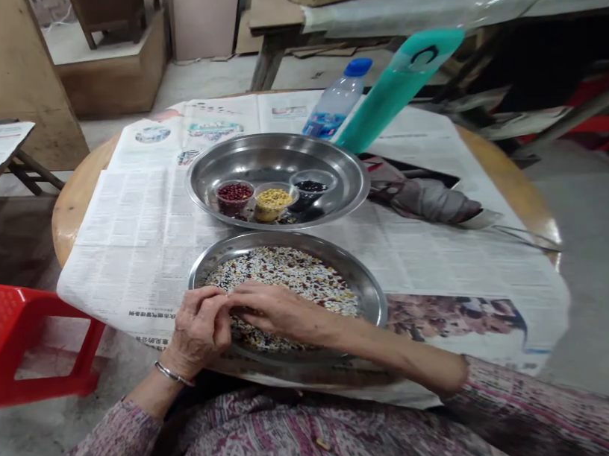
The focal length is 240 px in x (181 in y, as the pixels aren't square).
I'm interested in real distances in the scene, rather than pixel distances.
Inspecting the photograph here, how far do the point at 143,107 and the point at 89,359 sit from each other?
2.023 meters

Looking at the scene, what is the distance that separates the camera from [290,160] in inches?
19.03

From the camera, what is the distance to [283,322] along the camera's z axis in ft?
0.933

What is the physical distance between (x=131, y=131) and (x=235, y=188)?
0.426 meters

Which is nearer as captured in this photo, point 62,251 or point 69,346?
point 62,251

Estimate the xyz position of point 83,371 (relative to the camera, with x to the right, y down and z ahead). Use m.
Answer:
(-0.555, 0.560, 0.453)

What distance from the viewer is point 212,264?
0.384 metres

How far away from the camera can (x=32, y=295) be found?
0.968 feet

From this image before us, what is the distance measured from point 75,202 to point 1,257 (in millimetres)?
913

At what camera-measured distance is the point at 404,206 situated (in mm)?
558

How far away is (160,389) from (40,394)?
45.5 centimetres

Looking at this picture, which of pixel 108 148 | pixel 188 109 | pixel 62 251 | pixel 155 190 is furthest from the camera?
pixel 188 109

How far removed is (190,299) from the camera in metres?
0.267

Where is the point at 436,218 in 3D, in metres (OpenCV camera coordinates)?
(0.180, -0.015, 0.562)

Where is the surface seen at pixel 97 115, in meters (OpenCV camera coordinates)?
(-1.260, -1.085, 1.327)

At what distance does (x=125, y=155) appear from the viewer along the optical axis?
1.618 ft

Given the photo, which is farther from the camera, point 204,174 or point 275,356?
point 204,174

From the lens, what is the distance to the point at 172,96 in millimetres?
1704

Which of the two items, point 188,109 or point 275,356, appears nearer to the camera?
point 275,356

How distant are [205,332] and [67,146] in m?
1.459

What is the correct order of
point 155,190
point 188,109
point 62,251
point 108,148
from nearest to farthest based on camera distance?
point 62,251
point 155,190
point 108,148
point 188,109

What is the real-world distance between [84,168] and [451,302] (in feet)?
2.445

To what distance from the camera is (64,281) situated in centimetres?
27.0
